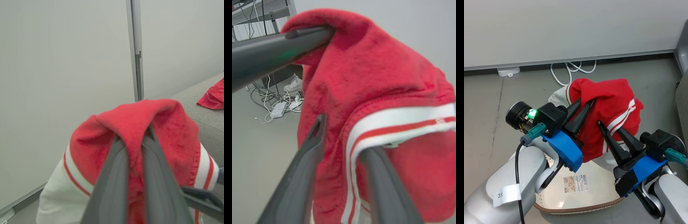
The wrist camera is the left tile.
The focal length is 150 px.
Q1. How far back from the lens is pixel x=137, y=8, in cm? Roughly is fine. Answer in JSON.
A1. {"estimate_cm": 64}

Q2. How far back from the lens is pixel x=45, y=125, in cm? Roughly is fine. Answer in JSON.
A2. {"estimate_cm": 62}

Q3. How far back from the lens is pixel x=1, y=123, in cm? Roughly is fine. Answer in JSON.
A3. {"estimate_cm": 54}

Q4. How far back from the lens is pixel x=133, y=76, in cm? Roughly is fine. Answer in JSON.
A4. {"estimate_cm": 76}

Q5. How far back from the lens is pixel x=176, y=25, in cm? Roughly is fine. Answer in JSON.
A5. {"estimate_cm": 79}

Q6. How far back from the lens is pixel x=198, y=172, in cm? Roughly is fine. Answer in JSON.
A6. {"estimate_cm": 10}

Q7. How far away does pixel x=39, y=87 sit from the point where this was shot, in cm? Roughly is fine. Answer in JSON.
A7. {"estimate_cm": 56}

Q8. How far from pixel x=137, y=8 is pixel x=45, y=125, in cm? Roughly is fine. Answer in JSON.
A8. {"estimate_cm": 62}

